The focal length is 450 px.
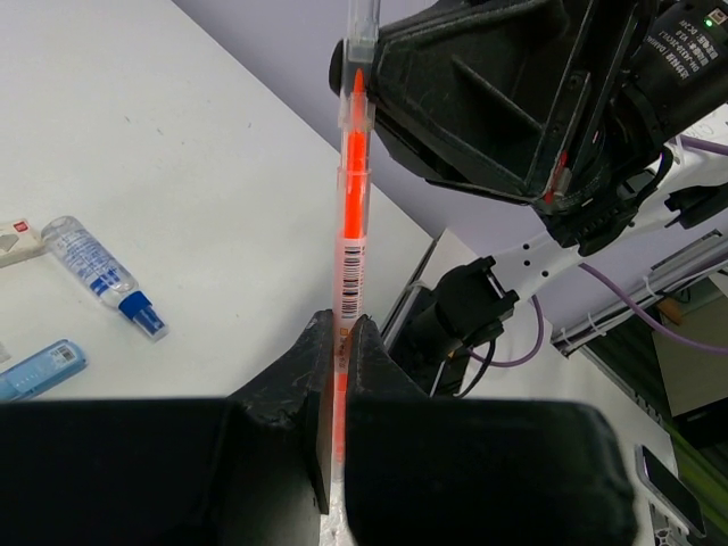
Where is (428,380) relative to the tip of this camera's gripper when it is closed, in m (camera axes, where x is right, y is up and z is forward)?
(0.085, -0.110, 0.401)

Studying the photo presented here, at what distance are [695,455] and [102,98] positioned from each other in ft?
11.71

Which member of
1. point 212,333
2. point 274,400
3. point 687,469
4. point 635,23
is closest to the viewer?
point 274,400

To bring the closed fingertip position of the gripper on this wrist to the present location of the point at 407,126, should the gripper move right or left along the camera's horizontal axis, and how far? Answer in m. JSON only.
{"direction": "right", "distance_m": 0.019}

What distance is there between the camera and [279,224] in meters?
0.58

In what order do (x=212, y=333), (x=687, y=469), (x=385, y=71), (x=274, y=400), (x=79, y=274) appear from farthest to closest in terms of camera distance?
(x=687, y=469), (x=212, y=333), (x=79, y=274), (x=385, y=71), (x=274, y=400)

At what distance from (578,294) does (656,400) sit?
2.77 metres

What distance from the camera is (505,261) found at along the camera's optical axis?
1.602 feet

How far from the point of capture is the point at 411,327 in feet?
1.88

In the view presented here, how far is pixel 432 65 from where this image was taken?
4.82 inches

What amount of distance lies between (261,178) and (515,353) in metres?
0.48

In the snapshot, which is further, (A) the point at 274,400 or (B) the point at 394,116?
(B) the point at 394,116

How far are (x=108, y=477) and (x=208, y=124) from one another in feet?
2.14

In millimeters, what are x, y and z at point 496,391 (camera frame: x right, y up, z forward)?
(190, -165, 640)

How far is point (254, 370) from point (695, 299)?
12.109 ft

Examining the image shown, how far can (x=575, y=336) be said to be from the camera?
796 mm

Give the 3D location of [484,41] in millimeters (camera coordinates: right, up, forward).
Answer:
(37, 73, 137)

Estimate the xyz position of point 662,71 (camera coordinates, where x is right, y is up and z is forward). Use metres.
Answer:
(0.143, 0.099, 0.211)

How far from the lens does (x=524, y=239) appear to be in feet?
2.51

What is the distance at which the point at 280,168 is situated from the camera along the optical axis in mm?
646

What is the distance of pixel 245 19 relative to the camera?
0.74m

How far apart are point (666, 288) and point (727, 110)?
39.6 cm

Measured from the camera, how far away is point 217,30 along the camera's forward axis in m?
0.77

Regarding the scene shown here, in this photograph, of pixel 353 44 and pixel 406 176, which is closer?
pixel 353 44

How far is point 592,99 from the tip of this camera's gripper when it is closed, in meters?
0.13

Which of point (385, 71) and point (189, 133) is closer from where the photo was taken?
point (385, 71)

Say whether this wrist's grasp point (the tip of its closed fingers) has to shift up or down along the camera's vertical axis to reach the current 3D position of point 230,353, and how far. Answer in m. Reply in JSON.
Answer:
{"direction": "down", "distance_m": 0.057}
